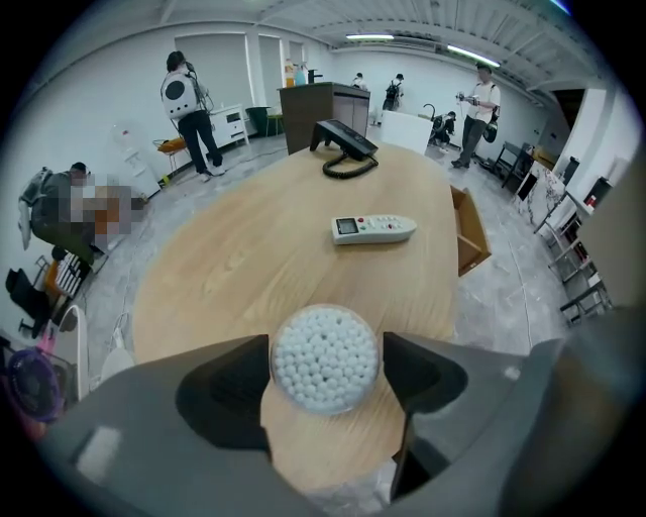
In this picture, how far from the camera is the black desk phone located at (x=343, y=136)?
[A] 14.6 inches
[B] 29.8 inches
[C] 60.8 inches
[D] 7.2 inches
[A]
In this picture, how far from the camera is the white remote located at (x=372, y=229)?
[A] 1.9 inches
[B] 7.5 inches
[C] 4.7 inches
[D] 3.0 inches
[B]
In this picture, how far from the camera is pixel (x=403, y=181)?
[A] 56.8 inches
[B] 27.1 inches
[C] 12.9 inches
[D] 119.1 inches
[C]
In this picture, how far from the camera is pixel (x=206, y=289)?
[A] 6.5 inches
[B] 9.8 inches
[A]
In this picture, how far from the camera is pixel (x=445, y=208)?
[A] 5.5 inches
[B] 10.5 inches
[B]
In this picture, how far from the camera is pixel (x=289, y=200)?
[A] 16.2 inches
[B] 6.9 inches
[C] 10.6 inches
[C]
